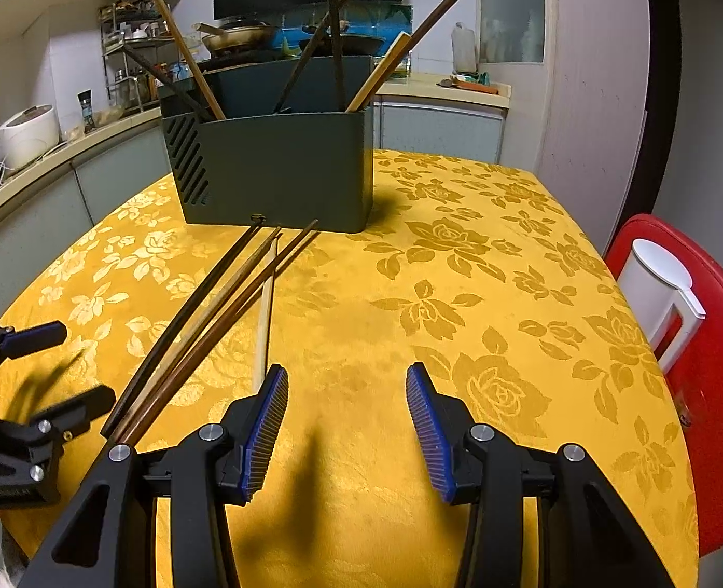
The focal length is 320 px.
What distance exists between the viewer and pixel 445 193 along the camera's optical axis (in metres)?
0.380

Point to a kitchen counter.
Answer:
[41,166]

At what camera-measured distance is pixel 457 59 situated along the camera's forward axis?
3.458ft

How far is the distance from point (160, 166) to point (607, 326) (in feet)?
4.359

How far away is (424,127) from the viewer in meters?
0.871

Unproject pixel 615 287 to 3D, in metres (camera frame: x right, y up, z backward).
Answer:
(0.252, 0.006, -0.242)

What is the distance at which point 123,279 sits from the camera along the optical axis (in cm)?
24.4

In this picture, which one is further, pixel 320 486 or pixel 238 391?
pixel 238 391

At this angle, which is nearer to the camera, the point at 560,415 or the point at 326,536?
the point at 326,536

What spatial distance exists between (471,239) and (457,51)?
4.157 ft

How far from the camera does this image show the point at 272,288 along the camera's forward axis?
0.233 metres

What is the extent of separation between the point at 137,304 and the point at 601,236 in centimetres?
103.2

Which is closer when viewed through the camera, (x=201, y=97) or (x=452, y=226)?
(x=201, y=97)

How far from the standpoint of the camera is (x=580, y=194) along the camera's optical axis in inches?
26.14

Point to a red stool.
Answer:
(713, 369)

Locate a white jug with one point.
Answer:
[662, 291]

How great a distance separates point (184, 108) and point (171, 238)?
0.140m

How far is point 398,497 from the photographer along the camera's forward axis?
12.4cm

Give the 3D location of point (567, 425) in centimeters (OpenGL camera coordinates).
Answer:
(12.0, -7.5, -14.5)

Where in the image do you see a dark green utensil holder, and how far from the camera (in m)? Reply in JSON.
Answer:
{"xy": [273, 167], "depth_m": 0.266}

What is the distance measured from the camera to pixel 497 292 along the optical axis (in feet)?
0.770
